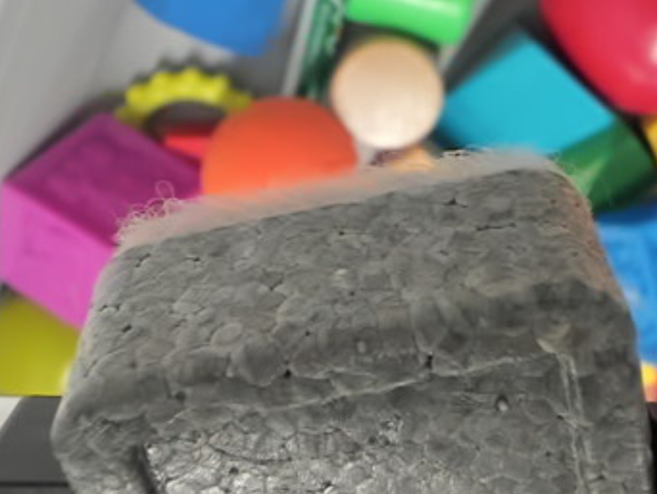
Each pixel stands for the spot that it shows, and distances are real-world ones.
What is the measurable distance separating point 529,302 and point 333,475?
24 millimetres

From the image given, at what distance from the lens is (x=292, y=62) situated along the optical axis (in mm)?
389

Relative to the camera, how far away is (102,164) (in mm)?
376

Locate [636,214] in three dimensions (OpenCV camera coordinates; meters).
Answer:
(0.115, -0.012, 0.363)

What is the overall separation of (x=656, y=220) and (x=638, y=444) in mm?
268

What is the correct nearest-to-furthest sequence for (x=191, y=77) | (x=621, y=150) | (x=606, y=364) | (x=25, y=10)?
(x=606, y=364), (x=25, y=10), (x=621, y=150), (x=191, y=77)

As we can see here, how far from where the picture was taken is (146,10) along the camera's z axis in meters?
0.356

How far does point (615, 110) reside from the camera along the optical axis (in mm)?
371

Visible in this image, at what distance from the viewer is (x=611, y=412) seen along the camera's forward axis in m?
0.087

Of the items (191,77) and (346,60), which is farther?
(191,77)

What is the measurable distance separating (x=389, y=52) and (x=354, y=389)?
0.287 m

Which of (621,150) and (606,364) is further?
(621,150)

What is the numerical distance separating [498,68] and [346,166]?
6.6cm

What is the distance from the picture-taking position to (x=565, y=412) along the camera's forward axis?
0.285ft

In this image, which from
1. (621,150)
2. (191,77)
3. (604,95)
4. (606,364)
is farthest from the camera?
(191,77)

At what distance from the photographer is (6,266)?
391 mm

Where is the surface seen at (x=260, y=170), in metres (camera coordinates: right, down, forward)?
(-0.023, -0.027, 0.347)

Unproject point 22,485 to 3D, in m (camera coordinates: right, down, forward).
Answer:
(-0.028, 0.022, 0.098)

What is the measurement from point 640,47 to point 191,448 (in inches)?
10.80

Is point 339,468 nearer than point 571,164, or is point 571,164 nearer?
point 339,468

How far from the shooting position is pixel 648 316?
0.345 meters

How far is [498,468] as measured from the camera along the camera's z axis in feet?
0.296

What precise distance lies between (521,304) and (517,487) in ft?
0.060
